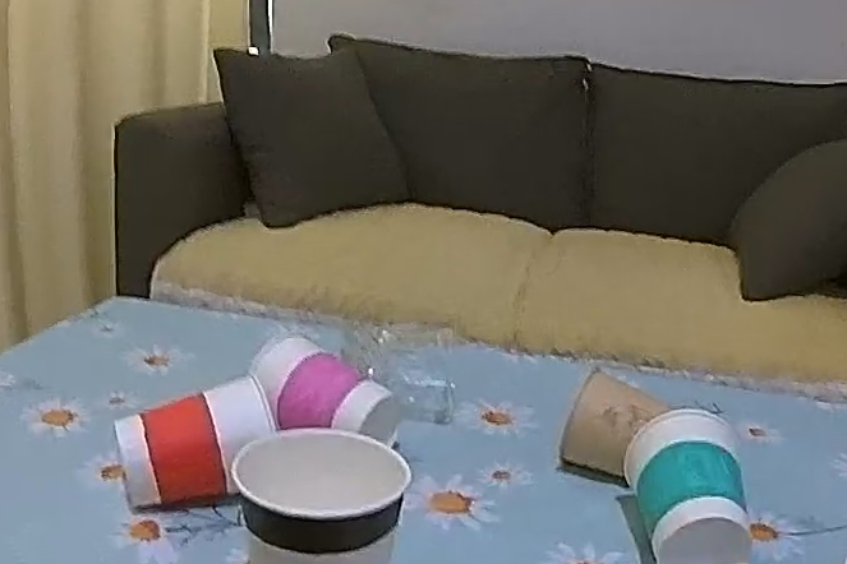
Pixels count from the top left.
> Which of the image's two halves, right or left, should you print if you want the teal-sleeved cup at [686, 481] in the print?
right
> Which side of centre, right or left, is the only one the teal-sleeved cup at [686, 481] is present in?
right
> In this frame rotated by 180 degrees, is the brown cup at [608, 411] to the right or left of the red-sleeved cup at [182, 445]?
left
> After rotating this photo by 180 degrees, is the pink-sleeved cup at [309, 388] to the left or right of the brown cup at [608, 411]?
right
